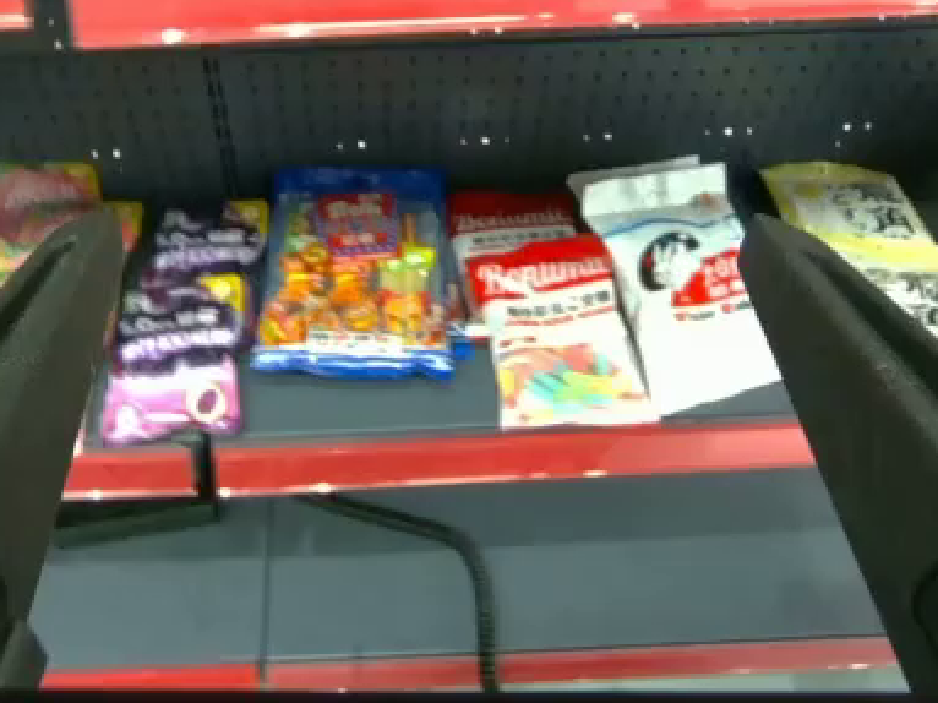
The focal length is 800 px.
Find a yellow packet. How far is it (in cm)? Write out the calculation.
Pixel: (836, 199)
Opposite edges: (776, 196), (912, 205)
Size in the image = √((912 - 776)² + (205 - 196)²) = 136 px
Actual size ≈ 12.8 cm
Depth = focal length × actual size / size in the image = 800 × 12.8 / 136 = 75.3 cm
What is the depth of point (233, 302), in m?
0.692
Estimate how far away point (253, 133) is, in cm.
75.6
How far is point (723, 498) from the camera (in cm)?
100.4
